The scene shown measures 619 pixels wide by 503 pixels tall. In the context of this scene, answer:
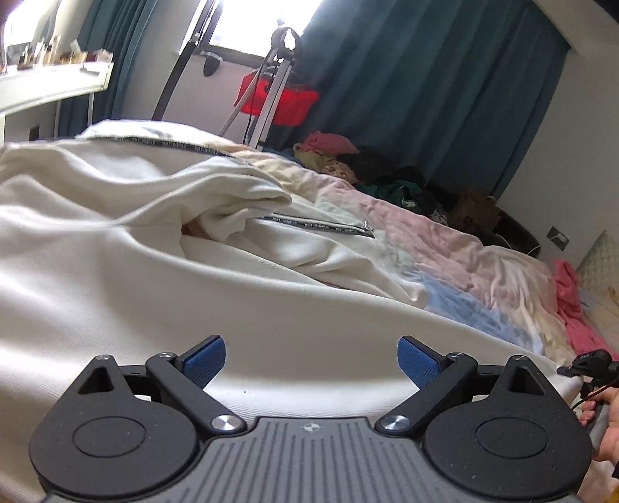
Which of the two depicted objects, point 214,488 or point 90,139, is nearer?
point 214,488

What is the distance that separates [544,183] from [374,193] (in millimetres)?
1401

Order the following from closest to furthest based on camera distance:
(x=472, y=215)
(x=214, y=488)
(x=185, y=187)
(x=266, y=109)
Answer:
(x=214, y=488) → (x=185, y=187) → (x=266, y=109) → (x=472, y=215)

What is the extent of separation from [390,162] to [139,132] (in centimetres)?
129.4

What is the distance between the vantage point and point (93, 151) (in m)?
0.337

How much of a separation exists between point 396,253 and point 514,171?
2.017 m

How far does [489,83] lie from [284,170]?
1795 mm

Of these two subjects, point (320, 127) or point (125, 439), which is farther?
point (320, 127)

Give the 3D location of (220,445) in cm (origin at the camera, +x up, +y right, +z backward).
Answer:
(-3.8, -2.0, -5.1)

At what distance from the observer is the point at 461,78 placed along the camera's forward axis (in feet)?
4.428

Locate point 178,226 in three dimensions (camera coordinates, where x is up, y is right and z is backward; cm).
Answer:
(4.2, -13.1, -25.8)

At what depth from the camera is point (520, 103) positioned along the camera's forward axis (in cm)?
142.3

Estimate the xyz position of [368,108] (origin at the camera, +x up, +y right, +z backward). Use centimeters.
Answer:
(94.3, 32.7, -147.6)

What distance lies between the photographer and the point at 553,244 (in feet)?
4.512

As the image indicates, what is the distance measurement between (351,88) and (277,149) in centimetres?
56.9

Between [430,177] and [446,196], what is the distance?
19.8 centimetres

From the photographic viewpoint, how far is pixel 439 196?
1.806 m

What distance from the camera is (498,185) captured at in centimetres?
182.6

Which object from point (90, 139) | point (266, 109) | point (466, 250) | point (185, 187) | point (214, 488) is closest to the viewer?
point (214, 488)

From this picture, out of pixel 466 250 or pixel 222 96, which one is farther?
pixel 222 96

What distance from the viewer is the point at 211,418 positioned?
0.062m

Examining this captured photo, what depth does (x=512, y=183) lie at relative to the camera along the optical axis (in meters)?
1.788

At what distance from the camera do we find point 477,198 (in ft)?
5.209
